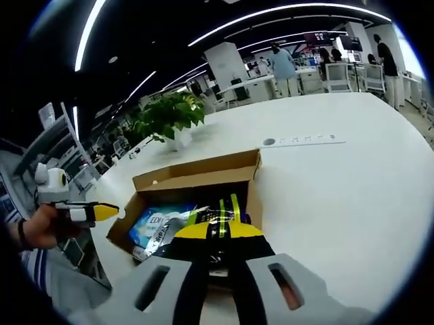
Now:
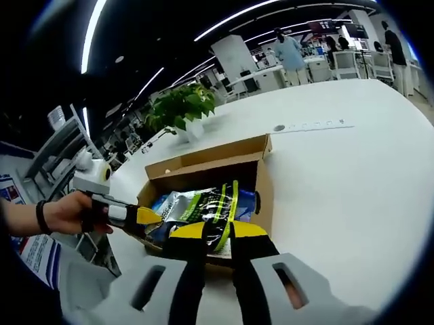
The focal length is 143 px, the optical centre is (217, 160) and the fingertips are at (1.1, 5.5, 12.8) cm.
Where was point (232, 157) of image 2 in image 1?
[222, 170]
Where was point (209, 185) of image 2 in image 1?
[200, 199]
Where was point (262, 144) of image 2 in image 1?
[253, 159]
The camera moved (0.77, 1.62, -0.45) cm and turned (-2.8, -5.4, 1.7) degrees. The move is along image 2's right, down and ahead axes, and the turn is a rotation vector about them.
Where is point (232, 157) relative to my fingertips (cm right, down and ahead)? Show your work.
In image 1: (222, 170)
Lens distortion: small
Without the rotation = (222, 170) rotated by (2.8, 5.4, -1.7) degrees = (236, 163)
Disparity in y = 163 - 157 = 6 px, too small to triangulate
Depth ~ 38.3 cm
Right of the camera ~ 3.9 cm
Down from the camera ~ -0.7 cm
From the fingertips = (right, down, depth) - fingertips = (3.9, -0.7, 38.3) - (1.1, 5.5, 12.8) = (2.8, -6.2, 25.5) cm
Is that point where the fingertips would close? no
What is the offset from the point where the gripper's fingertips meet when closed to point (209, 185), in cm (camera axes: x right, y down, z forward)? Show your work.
In image 1: (200, 199)
Lens distortion: small
Without the rotation = (200, 199) rotated by (2.8, 5.4, -1.7) degrees = (215, 192)
Disparity in y = 192 - 185 = 7 px, too small to triangulate
Depth ~ 27.1 cm
Right of the camera ~ -1.5 cm
Down from the camera ~ 4.9 cm
From the fingertips = (right, down, depth) - fingertips = (-1.5, 4.9, 27.1) - (1.1, 5.5, 12.8) = (-2.6, -0.6, 14.3) cm
Is that point where the fingertips would close? no
